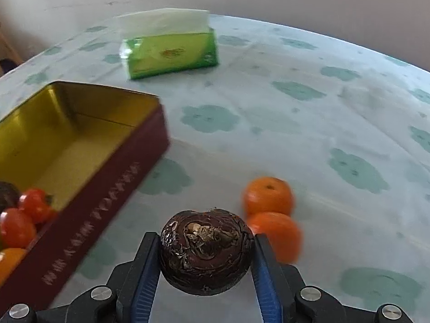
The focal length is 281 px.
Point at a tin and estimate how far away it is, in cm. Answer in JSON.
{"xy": [94, 219], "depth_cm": 19.4}
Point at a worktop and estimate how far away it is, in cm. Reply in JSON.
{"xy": [362, 141], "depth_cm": 26.5}
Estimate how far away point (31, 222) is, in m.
0.194
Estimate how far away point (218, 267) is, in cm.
10.1
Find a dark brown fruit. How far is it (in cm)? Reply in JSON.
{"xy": [206, 251], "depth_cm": 10.2}
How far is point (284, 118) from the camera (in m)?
0.298
